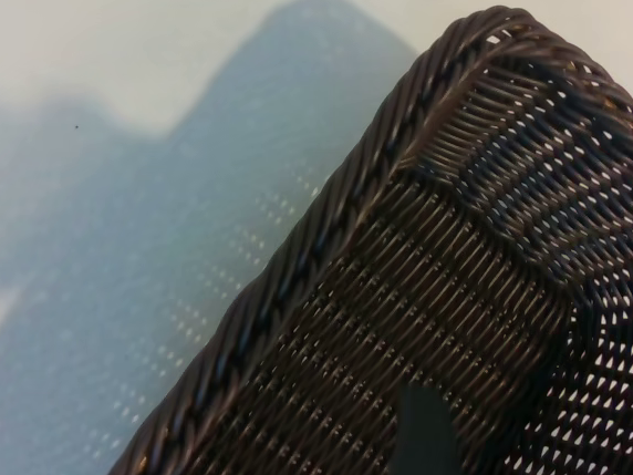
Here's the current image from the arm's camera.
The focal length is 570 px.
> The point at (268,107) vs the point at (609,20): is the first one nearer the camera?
yes
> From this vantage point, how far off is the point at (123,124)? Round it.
Its depth is about 0.20 metres.
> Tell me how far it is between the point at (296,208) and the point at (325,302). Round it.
They're about 0.04 metres apart.
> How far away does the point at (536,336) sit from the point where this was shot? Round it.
Looks like 0.23 metres.
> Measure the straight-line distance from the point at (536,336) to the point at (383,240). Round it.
Estimated: 0.07 metres.
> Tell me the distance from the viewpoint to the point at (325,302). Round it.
0.21 metres from the camera.
